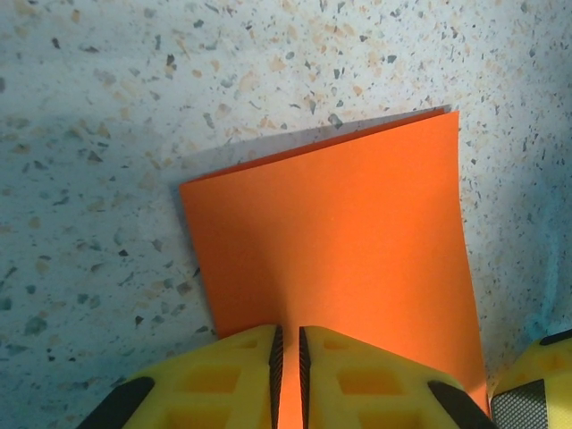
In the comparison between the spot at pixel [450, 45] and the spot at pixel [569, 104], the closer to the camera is the spot at pixel [450, 45].
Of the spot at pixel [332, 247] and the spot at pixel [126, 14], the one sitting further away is the spot at pixel [332, 247].
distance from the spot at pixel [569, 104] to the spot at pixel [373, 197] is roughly 4.9 inches
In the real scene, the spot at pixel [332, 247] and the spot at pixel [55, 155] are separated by 2.7 inches, point to point.
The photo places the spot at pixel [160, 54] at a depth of 2.9 inches.
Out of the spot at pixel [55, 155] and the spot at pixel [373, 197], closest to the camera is the spot at pixel [55, 155].
